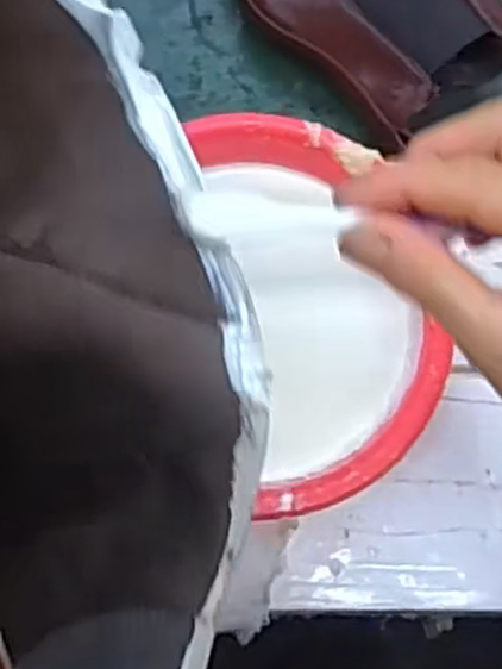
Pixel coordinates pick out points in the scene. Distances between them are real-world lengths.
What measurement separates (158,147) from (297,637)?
0.354 metres

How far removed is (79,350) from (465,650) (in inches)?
14.65

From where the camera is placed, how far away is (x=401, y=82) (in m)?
0.511

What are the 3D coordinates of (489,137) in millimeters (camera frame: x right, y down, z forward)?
(81, -68, 295)

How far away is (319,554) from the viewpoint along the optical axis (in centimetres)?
47.2

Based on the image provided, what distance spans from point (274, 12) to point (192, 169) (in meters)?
0.298

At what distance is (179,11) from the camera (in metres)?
0.577

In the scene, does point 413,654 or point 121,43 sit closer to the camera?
point 121,43

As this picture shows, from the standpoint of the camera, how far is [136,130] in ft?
0.921

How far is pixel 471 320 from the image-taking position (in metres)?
0.290

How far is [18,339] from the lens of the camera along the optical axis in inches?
10.67

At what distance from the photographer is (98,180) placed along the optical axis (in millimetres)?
277

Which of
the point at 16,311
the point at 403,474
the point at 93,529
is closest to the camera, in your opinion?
the point at 16,311

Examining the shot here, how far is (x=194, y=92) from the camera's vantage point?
0.565 metres

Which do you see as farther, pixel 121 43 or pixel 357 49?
pixel 357 49

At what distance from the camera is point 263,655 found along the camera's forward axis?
0.536 m

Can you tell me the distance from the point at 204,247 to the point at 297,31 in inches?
11.97

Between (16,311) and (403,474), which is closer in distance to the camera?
(16,311)

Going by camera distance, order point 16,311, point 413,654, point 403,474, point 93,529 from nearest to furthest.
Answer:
1. point 16,311
2. point 93,529
3. point 403,474
4. point 413,654

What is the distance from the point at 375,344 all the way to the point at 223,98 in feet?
0.713

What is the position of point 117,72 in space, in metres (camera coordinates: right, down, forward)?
(-0.044, -0.086, 0.277)

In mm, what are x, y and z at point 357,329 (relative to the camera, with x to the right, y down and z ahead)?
(52, -4, 441)
